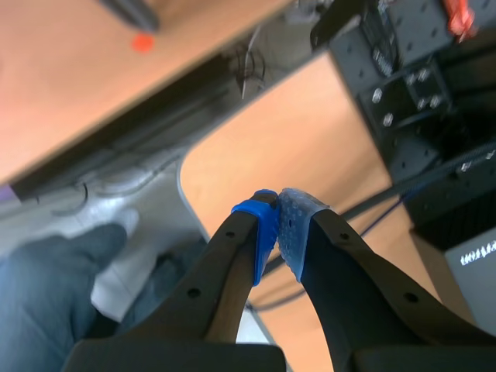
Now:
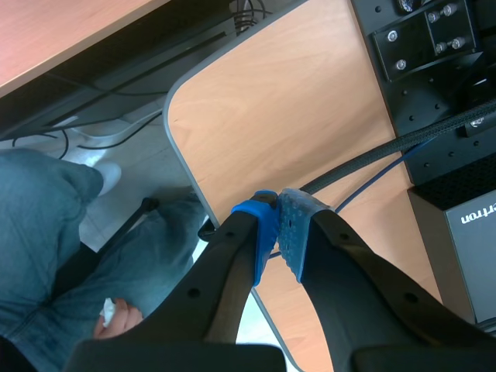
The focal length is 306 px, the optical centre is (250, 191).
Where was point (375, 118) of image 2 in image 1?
[370, 167]
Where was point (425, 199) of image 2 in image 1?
[426, 240]
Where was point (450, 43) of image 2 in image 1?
[428, 102]
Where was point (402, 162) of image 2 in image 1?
[401, 205]
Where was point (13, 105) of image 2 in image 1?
[42, 169]
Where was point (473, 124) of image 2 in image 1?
[462, 169]
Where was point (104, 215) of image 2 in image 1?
[121, 260]
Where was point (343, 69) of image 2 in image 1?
[336, 125]
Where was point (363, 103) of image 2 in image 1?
[358, 154]
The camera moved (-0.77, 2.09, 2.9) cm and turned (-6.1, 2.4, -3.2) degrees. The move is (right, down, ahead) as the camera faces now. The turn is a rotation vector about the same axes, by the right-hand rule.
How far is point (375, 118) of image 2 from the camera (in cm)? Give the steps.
Match in image 1: (370, 167)
Lens distortion: small
Without the rotation = (370, 167) rotated by (6.1, -2.4, 3.2) degrees = (359, 141)
Parallax in y = 141 − 118 = 23 px
Pixels from centre = 141 − 191 = -50 px
Depth = (focal length × move down − pixels from centre × move ahead) / parallax = (306 × 2.09 − (-50) × 2.9) / 23 = (639.54 − (-145)) / 23 = 784.54 / 23 = 34.1 cm
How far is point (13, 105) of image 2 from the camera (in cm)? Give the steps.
Match in image 1: (42, 169)
Lens distortion: small
Without the rotation = (42, 169) rotated by (6.1, -2.4, 3.2) degrees = (22, 122)
Parallax in y = 122 − 105 = 17 px
Pixels from centre = 122 − 191 = -69 px
Depth = (focal length × move down − pixels from centre × move ahead) / parallax = (306 × 2.09 − (-69) × 2.9) / 17 = (639.54 − (-200.1)) / 17 = 839.64 / 17 = 49.4 cm
